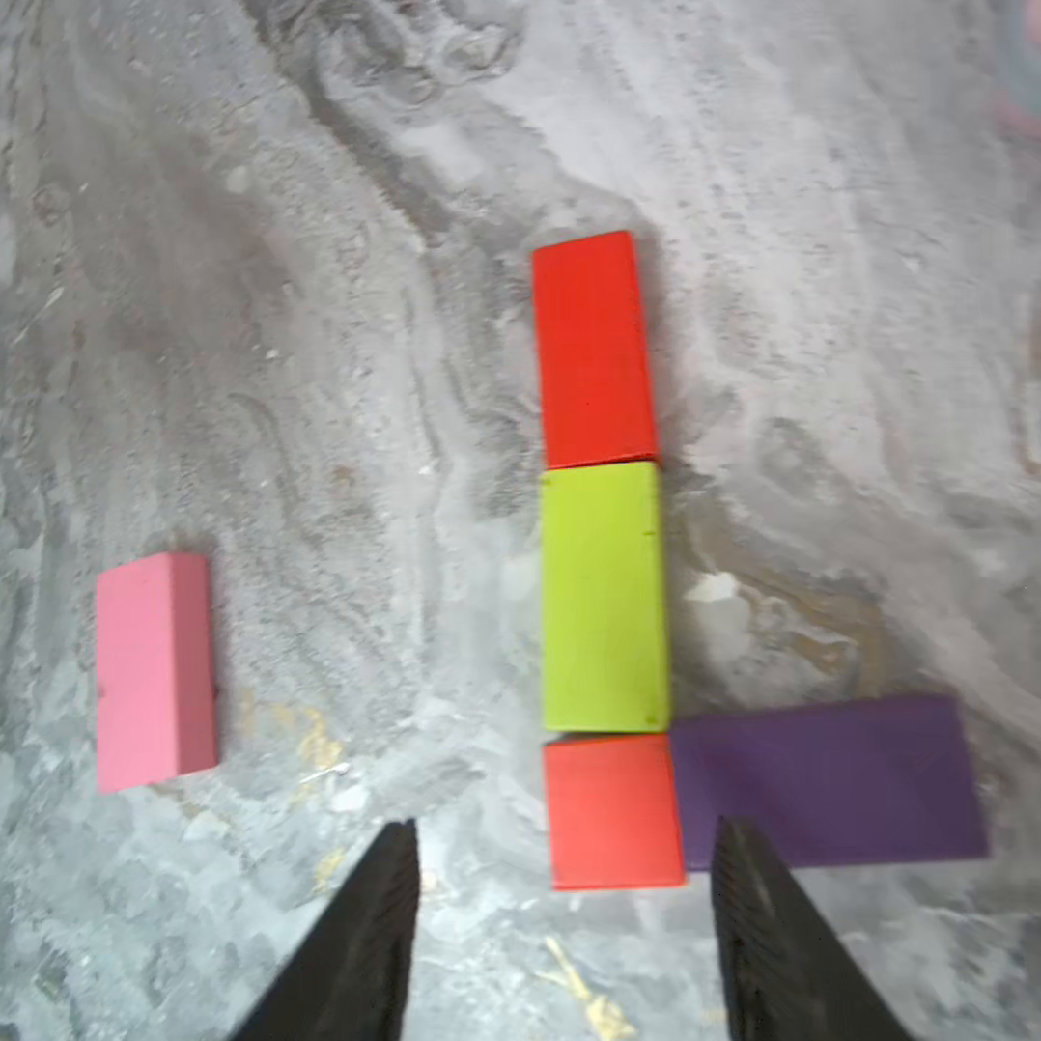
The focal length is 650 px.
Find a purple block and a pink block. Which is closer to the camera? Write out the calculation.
Purple block: pixel (850, 781), depth ≈ 13.7 cm
Pink block: pixel (154, 673), depth ≈ 18.6 cm
Comparison: 13.7 < 18.6
Closer: purple block
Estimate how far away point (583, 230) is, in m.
0.198
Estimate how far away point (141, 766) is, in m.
0.181
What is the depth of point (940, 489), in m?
0.158
